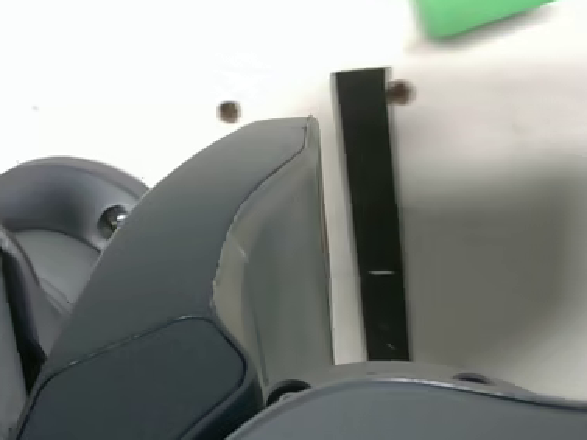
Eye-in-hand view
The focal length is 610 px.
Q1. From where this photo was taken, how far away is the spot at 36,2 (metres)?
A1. 0.222

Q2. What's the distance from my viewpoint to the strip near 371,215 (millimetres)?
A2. 236

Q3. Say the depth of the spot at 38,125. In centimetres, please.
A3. 24.1

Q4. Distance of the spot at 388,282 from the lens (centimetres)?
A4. 24.6

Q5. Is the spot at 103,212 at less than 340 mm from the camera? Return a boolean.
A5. True

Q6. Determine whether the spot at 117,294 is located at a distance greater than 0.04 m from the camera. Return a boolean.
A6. True

